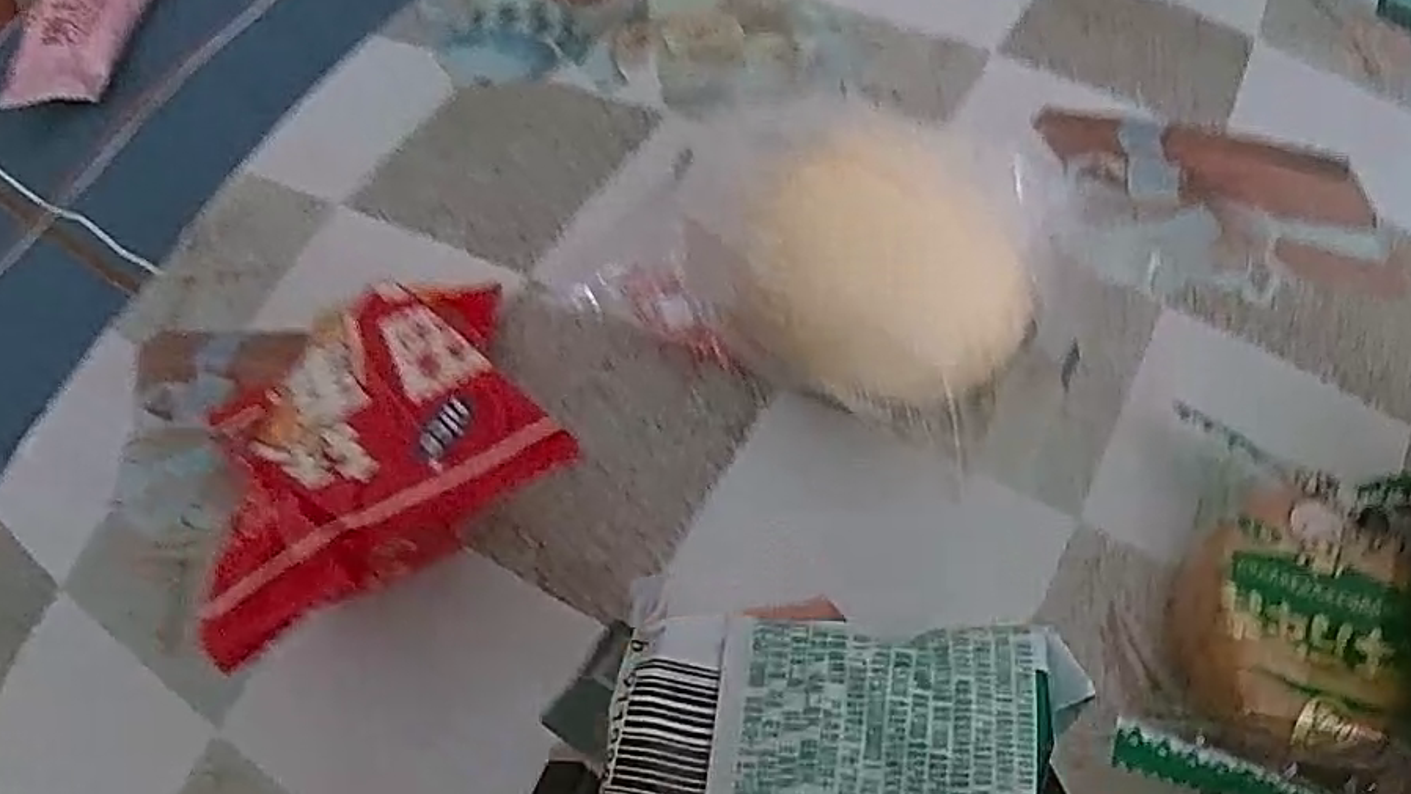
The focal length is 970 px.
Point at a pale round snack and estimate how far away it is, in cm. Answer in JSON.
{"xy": [885, 277], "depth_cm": 16.6}
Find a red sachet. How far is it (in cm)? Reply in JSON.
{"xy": [387, 433], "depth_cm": 15.5}
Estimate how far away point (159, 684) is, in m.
0.177
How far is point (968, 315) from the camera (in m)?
0.168
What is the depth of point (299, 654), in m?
0.179
